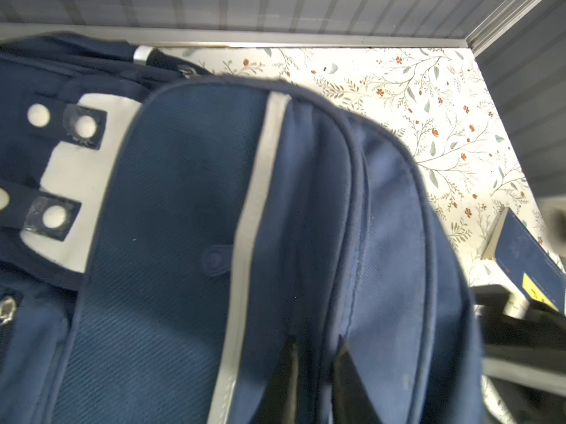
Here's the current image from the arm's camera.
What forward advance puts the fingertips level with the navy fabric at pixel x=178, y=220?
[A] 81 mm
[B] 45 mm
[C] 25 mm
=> B
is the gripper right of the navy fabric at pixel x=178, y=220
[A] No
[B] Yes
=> B
